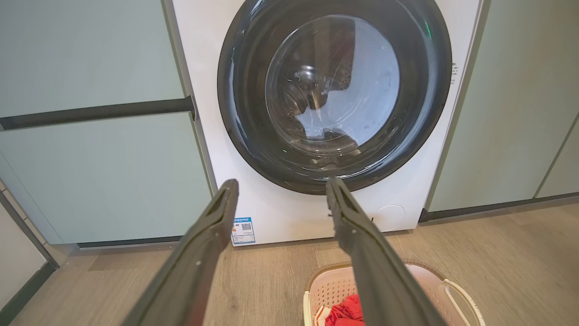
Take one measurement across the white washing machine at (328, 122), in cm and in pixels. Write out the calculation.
Physical span ≈ 59.6 cm
Endpoints: (201, 122), (449, 122)
Span in pixels = 449 - 201 = 248 px
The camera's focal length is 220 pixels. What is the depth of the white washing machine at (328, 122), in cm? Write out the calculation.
Distance from the camera = focal length * physical span / span in pixels = 220 * 59.6 / 248 = 52.9 cm
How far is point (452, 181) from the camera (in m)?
0.65
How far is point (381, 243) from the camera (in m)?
0.07
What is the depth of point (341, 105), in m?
0.52
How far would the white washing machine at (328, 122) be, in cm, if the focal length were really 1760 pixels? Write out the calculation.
Distance from the camera = focal length * physical span / span in pixels = 1760 * 59.6 / 248 = 423.0 cm
